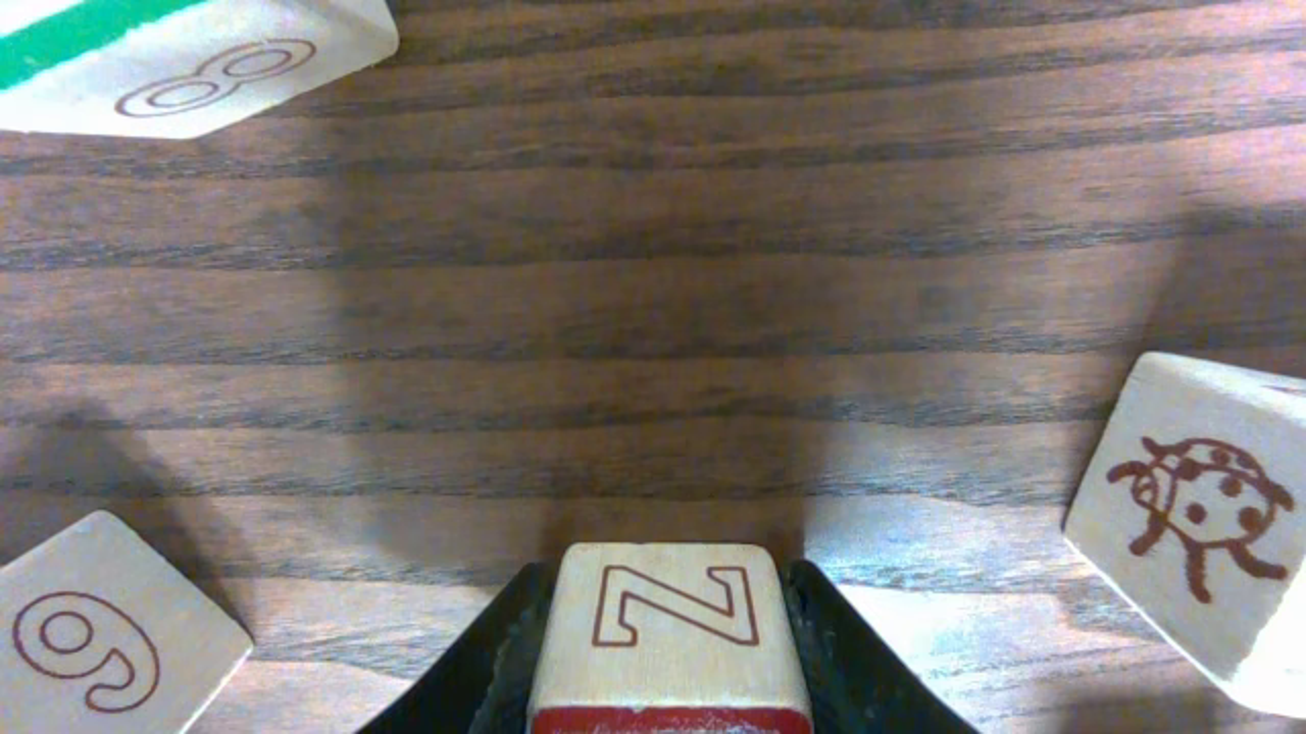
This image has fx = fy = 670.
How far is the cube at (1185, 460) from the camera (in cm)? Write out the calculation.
Real size ≈ 3.5 cm
Edges: (1185, 357), (1185, 653)
Size in pixels = 653 - 357 = 296 px
Depth = focal length × real size / size in pixels = 670 × 3.5 / 296 = 7.9 cm
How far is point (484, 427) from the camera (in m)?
0.090
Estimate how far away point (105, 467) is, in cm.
9.1
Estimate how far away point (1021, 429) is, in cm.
9.0
